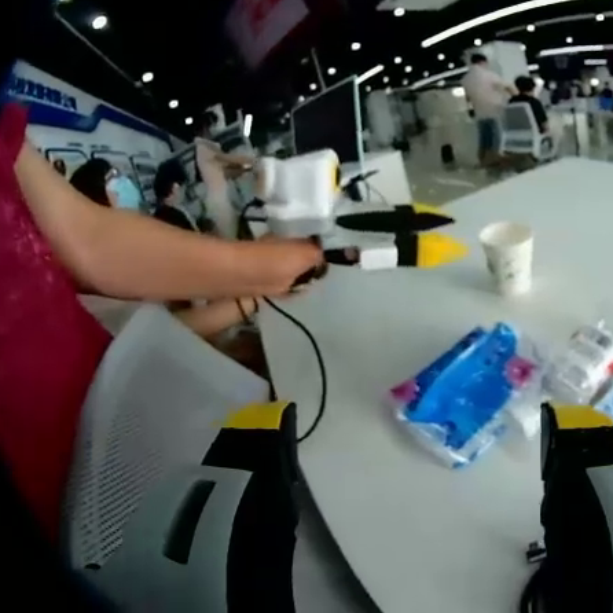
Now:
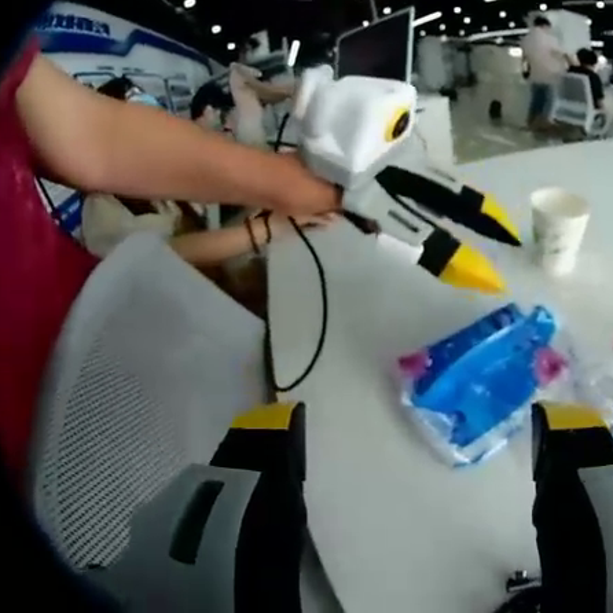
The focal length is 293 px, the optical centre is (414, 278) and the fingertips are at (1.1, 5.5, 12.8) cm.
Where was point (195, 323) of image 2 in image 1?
[207, 389]
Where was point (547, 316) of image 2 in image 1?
[507, 329]
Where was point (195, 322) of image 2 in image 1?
[207, 388]
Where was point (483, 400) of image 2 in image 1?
[467, 409]
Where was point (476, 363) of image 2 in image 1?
[454, 380]
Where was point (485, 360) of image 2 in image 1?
[462, 376]
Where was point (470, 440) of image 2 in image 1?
[463, 442]
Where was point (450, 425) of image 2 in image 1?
[443, 432]
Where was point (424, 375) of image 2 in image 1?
[414, 399]
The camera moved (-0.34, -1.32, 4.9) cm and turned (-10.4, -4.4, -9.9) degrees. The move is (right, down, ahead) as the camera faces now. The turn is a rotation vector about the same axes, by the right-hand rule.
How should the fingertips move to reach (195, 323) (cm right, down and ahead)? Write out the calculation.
Same point in image 1: (207, 389)
Lens distortion: too large to triangulate
Estimated depth ≈ 22.1 cm
Right of the camera ≈ -20.9 cm
Down from the camera ≈ 4.3 cm
Offset = (right, down, depth) − fingertips = (-20.9, 4.3, 22.1) − (1.1, 5.5, 12.8) = (-22.0, -1.2, 9.3) cm
Between the fingers? no
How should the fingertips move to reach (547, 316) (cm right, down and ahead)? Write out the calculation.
Same point in image 1: (507, 329)
Lens distortion: too large to triangulate
Estimated depth ≈ 21.6 cm
Right of the camera ≈ 10.7 cm
Down from the camera ≈ 3.0 cm
Offset = (right, down, depth) − fingertips = (10.7, 3.0, 21.6) − (1.1, 5.5, 12.8) = (9.6, -2.5, 8.8) cm
Between the fingers? no
